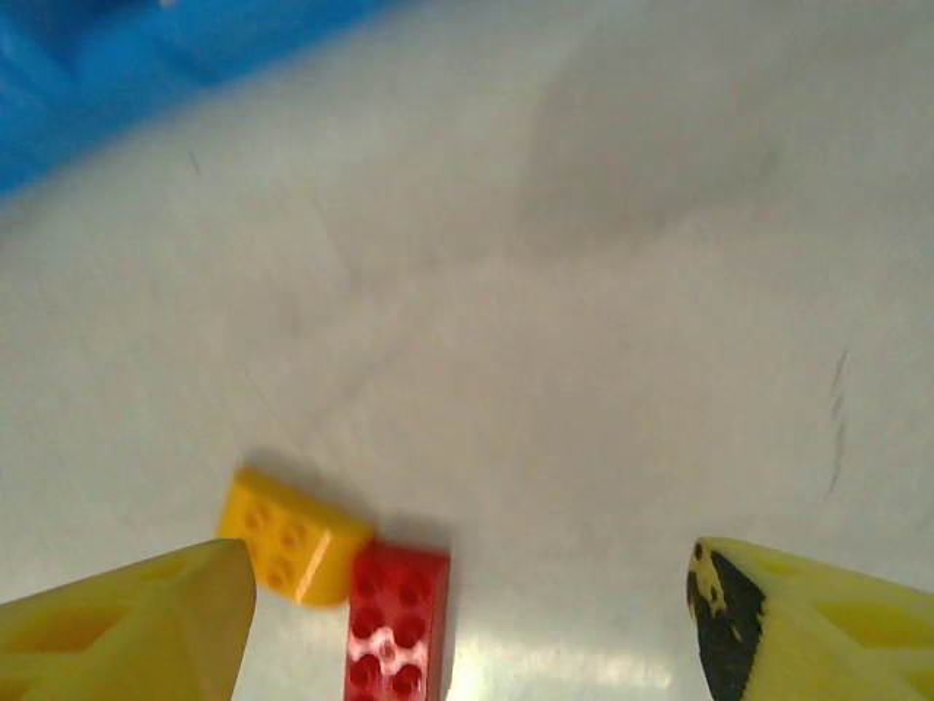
On the horizontal axis of the image, the gripper is positioned relative to the yellow lego located at 302,541 on the right.
Going from the red lego located at 397,583 to the yellow lego located at 302,541 in camera left/right, up/down and forward/back terms: 0.036 m left, 0.012 m up and 0.009 m forward.
